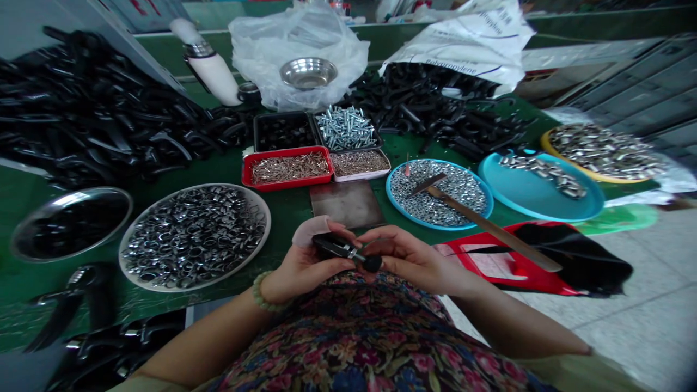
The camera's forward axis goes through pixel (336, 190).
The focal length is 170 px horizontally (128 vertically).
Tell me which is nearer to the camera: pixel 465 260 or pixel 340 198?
pixel 340 198

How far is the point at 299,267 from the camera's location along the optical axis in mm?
184

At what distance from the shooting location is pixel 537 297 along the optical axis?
102.0cm

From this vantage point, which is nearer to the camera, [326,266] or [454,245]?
[326,266]

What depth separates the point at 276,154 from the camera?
1.332 ft

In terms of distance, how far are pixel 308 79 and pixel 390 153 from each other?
479 mm

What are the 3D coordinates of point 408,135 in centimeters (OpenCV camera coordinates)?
(23.5, -24.0, 54.4)

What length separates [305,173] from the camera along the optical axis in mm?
406

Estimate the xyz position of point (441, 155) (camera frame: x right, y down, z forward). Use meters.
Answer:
(0.319, -0.144, 0.509)

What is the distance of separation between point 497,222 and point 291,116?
692 mm

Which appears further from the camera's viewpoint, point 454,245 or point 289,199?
point 454,245

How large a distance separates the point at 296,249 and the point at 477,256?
4.834ft

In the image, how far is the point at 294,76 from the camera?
1.913ft

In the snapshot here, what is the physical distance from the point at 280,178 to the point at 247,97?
1.707 feet

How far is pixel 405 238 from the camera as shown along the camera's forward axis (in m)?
0.18

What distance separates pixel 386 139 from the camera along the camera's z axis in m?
0.53

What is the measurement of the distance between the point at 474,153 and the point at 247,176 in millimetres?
624

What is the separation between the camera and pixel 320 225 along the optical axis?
17.9cm

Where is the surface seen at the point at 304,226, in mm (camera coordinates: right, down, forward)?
(-35, 52, 181)

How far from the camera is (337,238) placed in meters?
0.19

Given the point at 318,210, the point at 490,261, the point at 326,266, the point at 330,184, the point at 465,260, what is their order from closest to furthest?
the point at 326,266 < the point at 318,210 < the point at 330,184 < the point at 465,260 < the point at 490,261

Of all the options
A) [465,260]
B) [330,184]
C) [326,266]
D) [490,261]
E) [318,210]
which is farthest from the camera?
[490,261]

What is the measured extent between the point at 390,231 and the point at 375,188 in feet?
0.87
